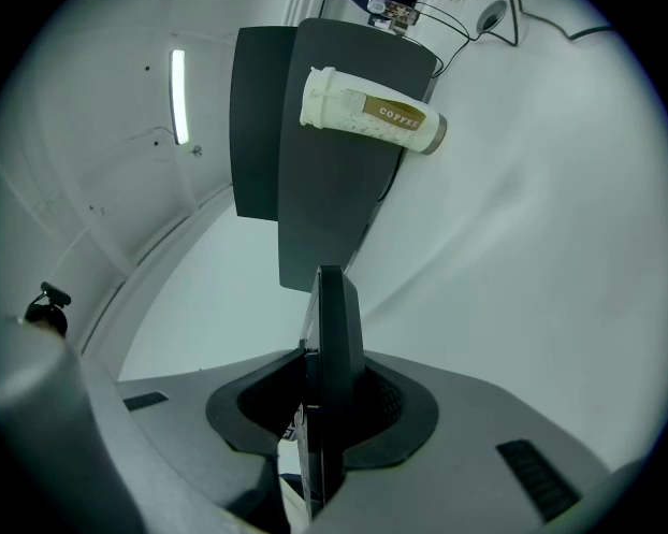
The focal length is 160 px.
### What's the front-to-back distance from pixel (408, 328) to pixel (201, 229), relative to the camera in cm? Leave out the unit.
190.4

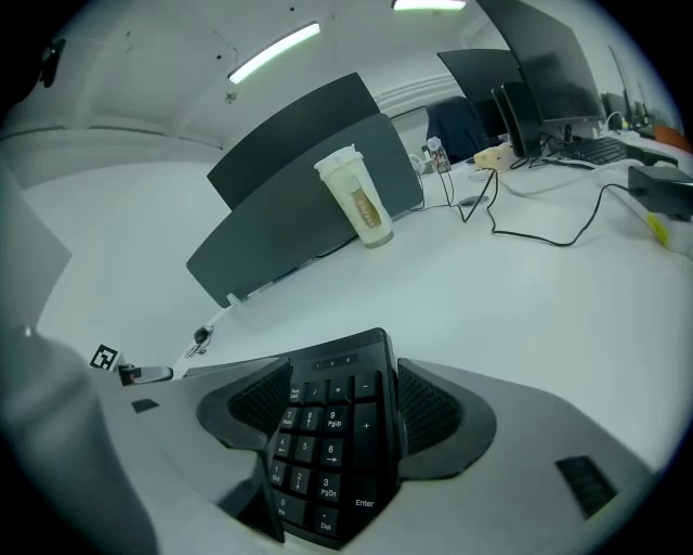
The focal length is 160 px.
### What's the front-to-back distance from pixel (414, 301) to pixel (313, 300), relative to the camera in cm? Leave out the unit.
11.8

